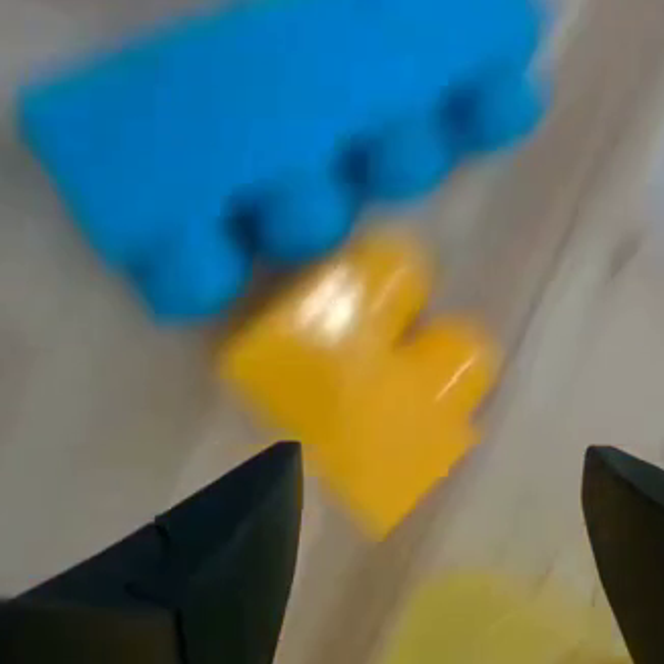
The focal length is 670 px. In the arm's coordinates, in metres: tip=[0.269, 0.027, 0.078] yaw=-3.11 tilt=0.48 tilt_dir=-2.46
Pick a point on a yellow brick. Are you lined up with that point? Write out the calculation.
Yellow brick: at (365, 388)
Where the gripper would land: (331, 416)
Gap right in the image ≈ 0.009 m
Gap up in the image ≈ 0.007 m
Image right, in the arm's axes = (cos(yaw), sin(yaw)) = (cos(-3.11), sin(-3.11)) = (-1.000, -0.032)
Image up, in the arm's axes = (-sin(yaw), cos(yaw)) = (0.032, -1.000)
Move = gap right * image right + gap up * image up = 0.009 * (-1.000, -0.032) + 0.007 * (0.032, -1.000) = (-0.009, -0.007) m
Goal = tip + move = (0.269, 0.027) + (-0.009, -0.007) = (0.260, 0.020) m
Length of the move = sqrt((-0.009)^2 + (-0.007)^2) = 0.011 m
Lined up (within 0.02 m)? 0.011 < 0.02, so yes
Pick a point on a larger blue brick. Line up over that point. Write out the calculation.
Larger blue brick: at (278, 115)
Where the gripper would land: (331, 416)
Gap right in the image ≈ -0.014 m
Gap up in the image ≈ 0.071 m
Image right, in the arm's axes = (cos(yaw), sin(yaw)) = (cos(-3.11), sin(-3.11)) = (-1.000, -0.032)
Image up, in the arm's axes = (-sin(yaw), cos(yaw)) = (0.032, -1.000)
Move = gap right * image right + gap up * image up = -0.014 * (-1.000, -0.032) + 0.071 * (0.032, -1.000) = (0.016, -0.071) m
Goal = tip + move = (0.269, 0.027) + (0.016, -0.071) = (0.285, -0.044) m
Length of the move = sqrt(0.016^2 + (-0.071)^2) = 0.073 m
Already lined up (within 0.02 m)? 0.073 >= 0.02, so no
